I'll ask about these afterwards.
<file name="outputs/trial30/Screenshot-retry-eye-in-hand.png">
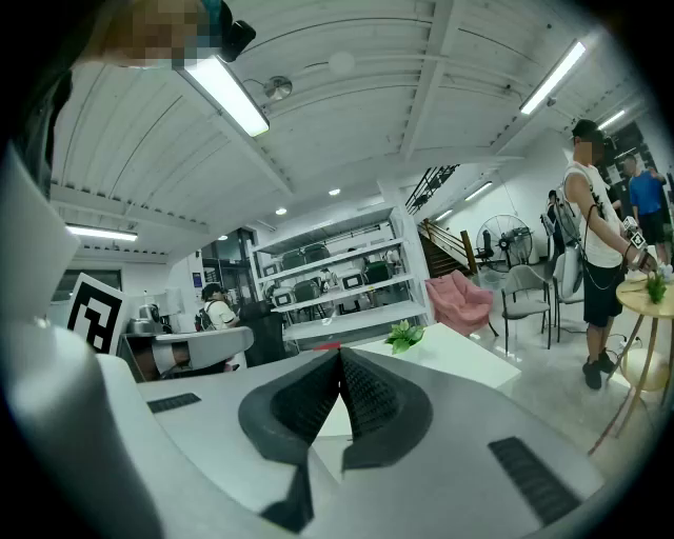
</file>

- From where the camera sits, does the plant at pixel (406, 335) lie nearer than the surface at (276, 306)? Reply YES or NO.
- YES
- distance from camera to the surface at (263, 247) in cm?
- ~192 centimeters
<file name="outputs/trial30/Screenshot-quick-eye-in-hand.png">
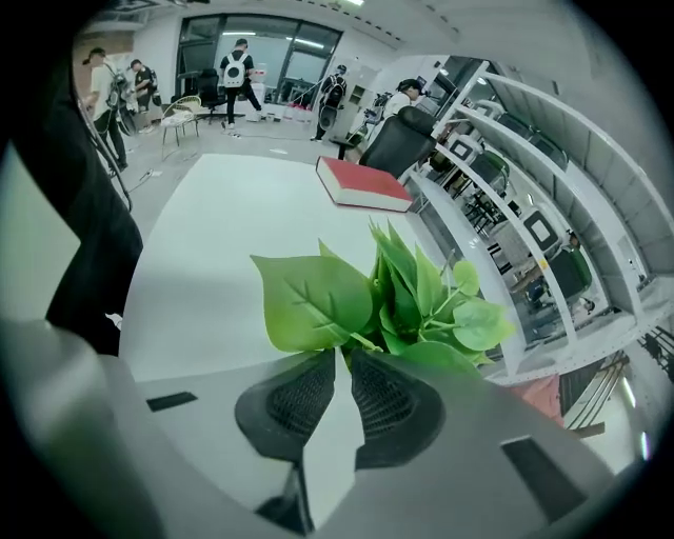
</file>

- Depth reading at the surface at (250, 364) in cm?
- ~15 centimeters
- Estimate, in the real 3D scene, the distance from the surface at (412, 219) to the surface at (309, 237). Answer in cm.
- ~195 centimeters
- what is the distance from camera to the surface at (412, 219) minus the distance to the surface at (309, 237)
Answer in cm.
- ~158 centimeters
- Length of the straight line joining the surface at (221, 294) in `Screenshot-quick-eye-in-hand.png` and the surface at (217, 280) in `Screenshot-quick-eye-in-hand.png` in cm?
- ~2 centimeters
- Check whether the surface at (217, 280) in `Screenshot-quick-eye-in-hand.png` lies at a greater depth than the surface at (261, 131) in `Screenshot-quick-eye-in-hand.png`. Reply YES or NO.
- NO
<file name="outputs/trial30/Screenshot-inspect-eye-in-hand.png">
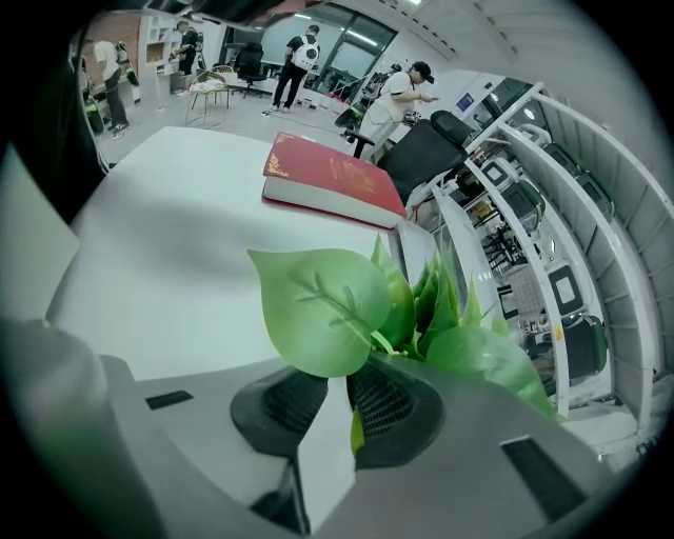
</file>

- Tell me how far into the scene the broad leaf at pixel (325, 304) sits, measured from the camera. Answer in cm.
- ~8 centimeters
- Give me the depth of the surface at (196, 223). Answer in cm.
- ~17 centimeters
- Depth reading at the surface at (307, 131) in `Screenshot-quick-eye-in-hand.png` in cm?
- ~264 centimeters
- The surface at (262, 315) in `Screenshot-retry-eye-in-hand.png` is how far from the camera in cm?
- ~157 centimeters
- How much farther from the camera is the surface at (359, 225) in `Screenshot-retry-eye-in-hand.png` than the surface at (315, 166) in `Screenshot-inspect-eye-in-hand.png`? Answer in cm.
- 205 centimeters
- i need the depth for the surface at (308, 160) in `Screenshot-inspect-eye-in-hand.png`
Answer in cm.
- ~25 centimeters
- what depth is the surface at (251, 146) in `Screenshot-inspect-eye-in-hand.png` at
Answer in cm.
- ~27 centimeters
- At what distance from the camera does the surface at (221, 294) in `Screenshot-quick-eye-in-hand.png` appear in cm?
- ~18 centimeters
